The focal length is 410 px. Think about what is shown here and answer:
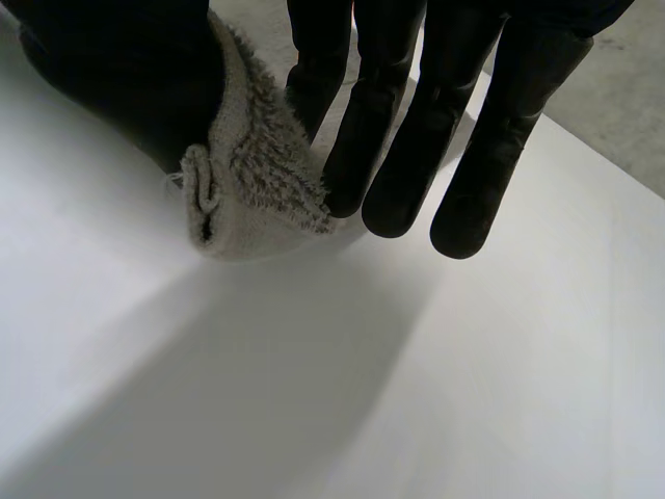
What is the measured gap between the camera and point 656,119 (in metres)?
0.524

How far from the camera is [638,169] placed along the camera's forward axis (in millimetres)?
559

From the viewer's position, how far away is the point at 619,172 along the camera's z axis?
20.88 inches

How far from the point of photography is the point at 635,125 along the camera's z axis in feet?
1.766

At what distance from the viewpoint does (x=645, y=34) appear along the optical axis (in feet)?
1.616

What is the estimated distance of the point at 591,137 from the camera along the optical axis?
0.569 meters

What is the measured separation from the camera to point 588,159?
0.522 m

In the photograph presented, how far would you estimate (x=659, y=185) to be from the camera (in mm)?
555
